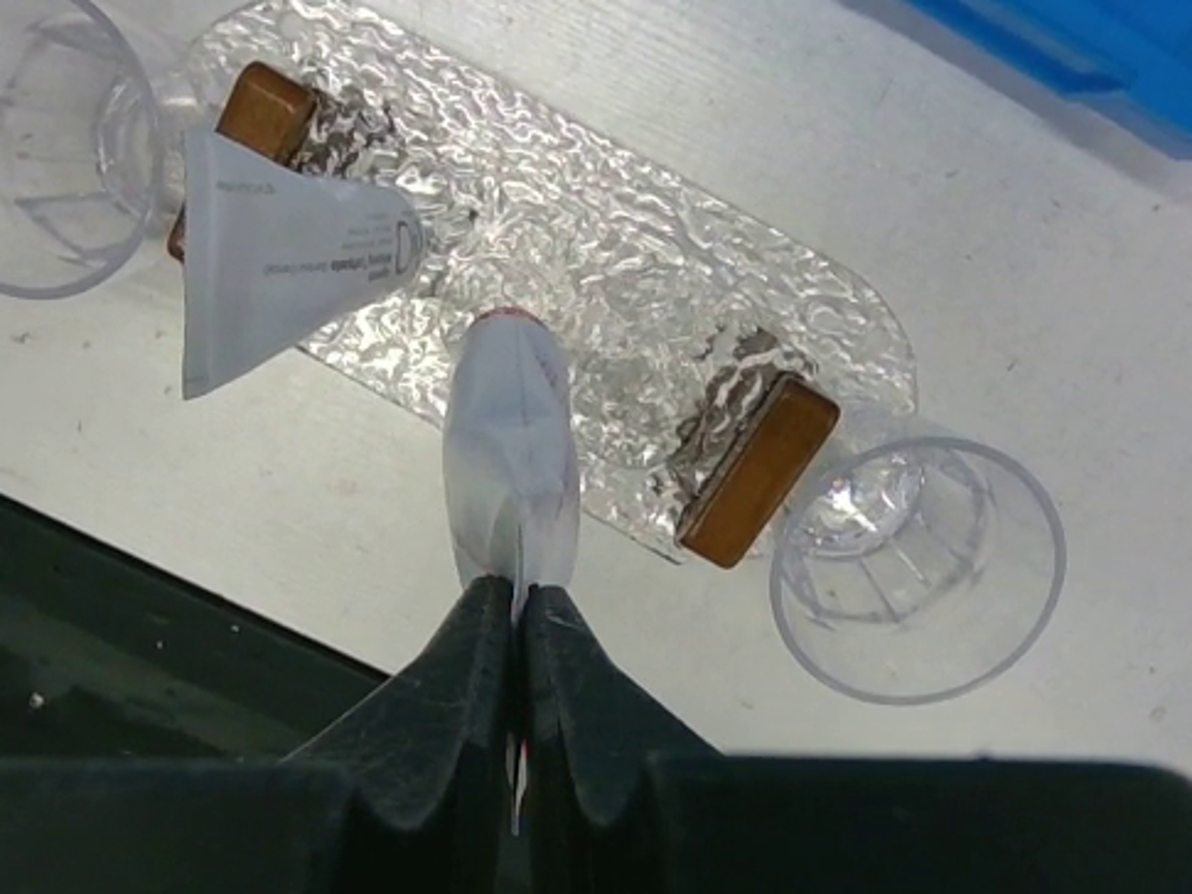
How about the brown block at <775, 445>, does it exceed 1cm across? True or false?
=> True
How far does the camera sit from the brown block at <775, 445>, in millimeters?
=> It's roughly 277mm from the lens.
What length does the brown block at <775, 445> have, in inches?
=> Maybe 2.3in.
